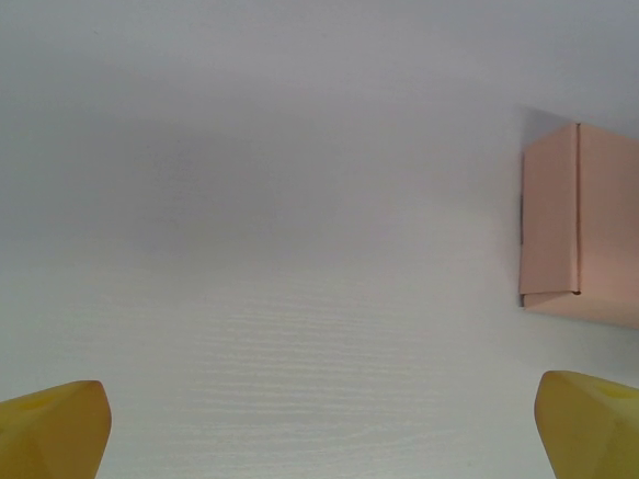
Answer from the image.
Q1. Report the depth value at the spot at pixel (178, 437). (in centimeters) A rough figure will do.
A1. 20 cm

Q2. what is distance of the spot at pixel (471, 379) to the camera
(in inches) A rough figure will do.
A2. 10 in

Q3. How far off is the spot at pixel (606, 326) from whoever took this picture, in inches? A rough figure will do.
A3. 11 in

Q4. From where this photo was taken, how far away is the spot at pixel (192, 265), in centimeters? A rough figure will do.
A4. 22 cm

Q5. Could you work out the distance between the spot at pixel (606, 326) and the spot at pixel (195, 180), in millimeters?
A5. 277 mm

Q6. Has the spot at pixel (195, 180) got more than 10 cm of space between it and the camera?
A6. yep

